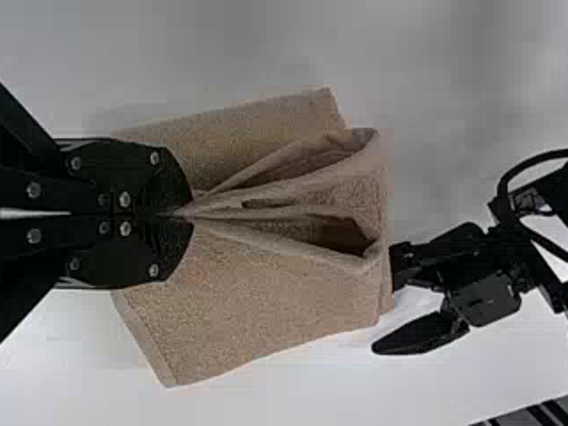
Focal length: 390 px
(1) Give me the range from the camera to the surface at (529, 32).
Solution: It's about 31.2 centimeters away.
(2) Determine whether the surface at (481, 371) is positioned at a distance of less than 30 centimeters from the camera.
Solution: no
(3) Depth to the surface at (382, 386), please.
Solution: I'd say 46.2 centimeters.
(4) How far back from the lens is the surface at (398, 338)?
Solution: Depth: 38.6 centimeters.
(5) Can you tell how far the surface at (554, 73) is from the camera?
Solution: I'd say 33.6 centimeters.
